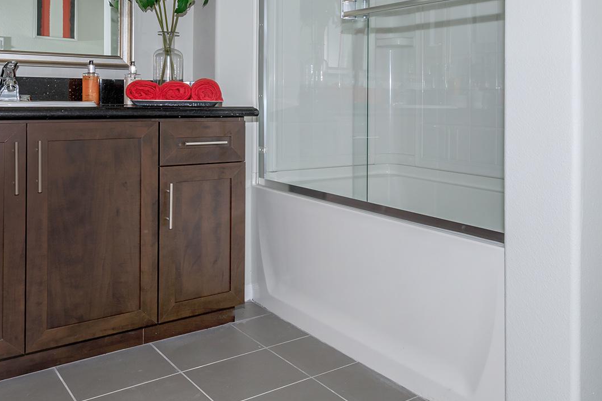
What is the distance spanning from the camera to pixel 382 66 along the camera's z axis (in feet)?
7.48

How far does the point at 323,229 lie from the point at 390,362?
55 centimetres

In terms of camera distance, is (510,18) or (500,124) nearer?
(510,18)

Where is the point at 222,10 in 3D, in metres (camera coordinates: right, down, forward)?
(-0.34, -0.85, 2.72)

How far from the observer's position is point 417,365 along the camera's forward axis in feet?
6.46

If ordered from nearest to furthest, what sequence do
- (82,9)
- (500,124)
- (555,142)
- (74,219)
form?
(555,142) < (500,124) < (74,219) < (82,9)

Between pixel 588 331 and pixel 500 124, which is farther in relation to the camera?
pixel 500 124

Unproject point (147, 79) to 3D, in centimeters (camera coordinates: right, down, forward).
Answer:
(-67, -55, 282)

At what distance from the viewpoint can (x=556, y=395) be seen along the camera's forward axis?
145cm

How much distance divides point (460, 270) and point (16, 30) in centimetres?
194

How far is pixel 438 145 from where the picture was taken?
6.74 feet

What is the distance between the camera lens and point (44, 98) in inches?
103

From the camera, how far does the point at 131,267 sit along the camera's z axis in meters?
2.36

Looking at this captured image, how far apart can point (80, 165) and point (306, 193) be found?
0.82 meters

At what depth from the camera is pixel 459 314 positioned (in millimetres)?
1782

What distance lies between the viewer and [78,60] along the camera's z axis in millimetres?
2659

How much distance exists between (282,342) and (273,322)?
0.22m

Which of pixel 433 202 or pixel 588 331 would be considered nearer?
pixel 588 331

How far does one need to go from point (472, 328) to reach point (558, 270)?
1.34ft

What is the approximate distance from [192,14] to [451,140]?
1.52m

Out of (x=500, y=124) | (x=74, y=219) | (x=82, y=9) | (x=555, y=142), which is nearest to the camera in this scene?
(x=555, y=142)

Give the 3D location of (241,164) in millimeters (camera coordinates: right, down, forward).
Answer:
(-228, -157, 2579)

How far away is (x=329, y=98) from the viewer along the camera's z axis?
8.29ft
